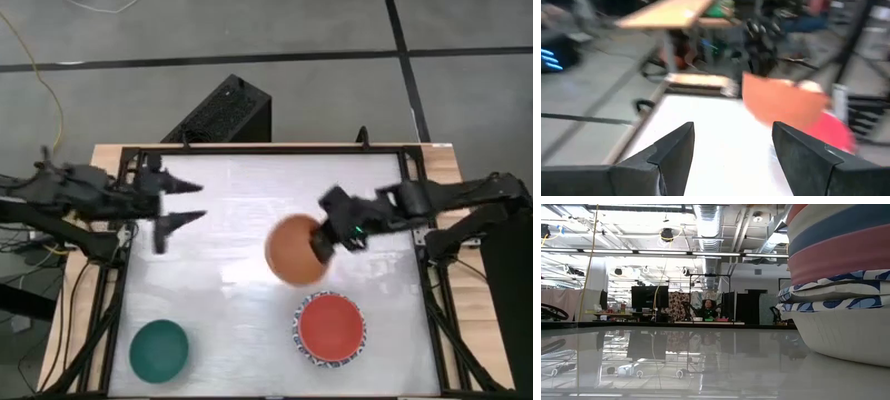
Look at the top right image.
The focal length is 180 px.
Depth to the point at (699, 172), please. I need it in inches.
21.3 in
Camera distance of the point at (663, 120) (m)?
0.736 m
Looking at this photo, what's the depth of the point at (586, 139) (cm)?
182.7 cm
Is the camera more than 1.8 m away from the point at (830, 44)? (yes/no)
yes
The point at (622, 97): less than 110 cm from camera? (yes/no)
no
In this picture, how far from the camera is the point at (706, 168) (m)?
0.550 m
